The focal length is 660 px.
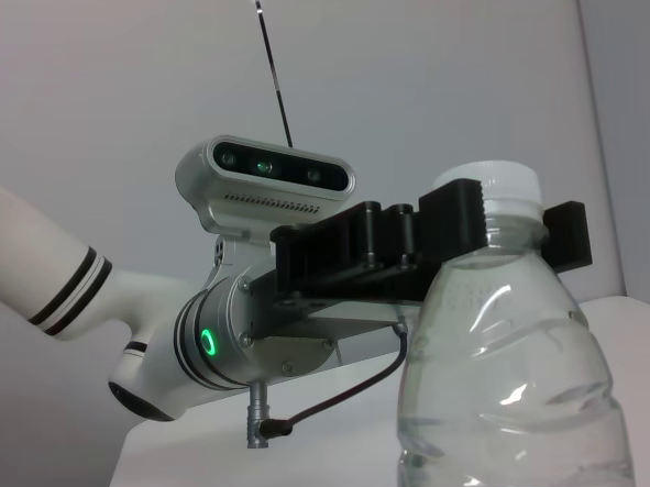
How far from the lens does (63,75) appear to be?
2.258ft

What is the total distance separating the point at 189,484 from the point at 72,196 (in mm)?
324

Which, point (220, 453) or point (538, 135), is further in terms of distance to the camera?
point (538, 135)

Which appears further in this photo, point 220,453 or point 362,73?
point 362,73

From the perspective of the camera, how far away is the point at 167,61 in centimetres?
69.6

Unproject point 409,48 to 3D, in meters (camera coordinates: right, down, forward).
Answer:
(0.092, -0.212, 0.724)

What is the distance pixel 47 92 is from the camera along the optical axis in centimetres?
68.9

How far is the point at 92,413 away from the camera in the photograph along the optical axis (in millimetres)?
738

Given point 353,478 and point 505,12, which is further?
point 505,12

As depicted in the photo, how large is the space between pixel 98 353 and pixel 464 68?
0.505 metres

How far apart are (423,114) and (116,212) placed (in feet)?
1.147

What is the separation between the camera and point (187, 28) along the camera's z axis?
0.693 m

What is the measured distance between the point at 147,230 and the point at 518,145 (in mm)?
422

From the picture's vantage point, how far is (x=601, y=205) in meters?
0.772

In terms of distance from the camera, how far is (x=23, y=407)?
0.729 m

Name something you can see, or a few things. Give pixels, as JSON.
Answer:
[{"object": "bottle", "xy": [510, 391]}]

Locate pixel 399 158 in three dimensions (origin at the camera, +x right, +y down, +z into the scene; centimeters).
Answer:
(8.4, -9.5, 74.3)

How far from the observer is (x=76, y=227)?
0.714 m
